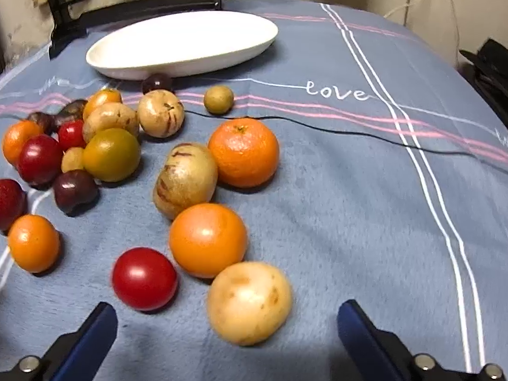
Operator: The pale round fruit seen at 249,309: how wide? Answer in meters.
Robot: 0.037 meters
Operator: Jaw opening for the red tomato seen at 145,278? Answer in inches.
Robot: 1.3 inches
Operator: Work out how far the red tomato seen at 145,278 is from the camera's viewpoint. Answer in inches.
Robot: 4.9 inches
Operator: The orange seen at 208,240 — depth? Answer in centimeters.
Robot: 12.8 centimeters
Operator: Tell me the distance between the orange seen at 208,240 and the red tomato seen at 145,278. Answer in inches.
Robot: 1.3 inches
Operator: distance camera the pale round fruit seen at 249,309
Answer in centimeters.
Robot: 10.7 centimeters
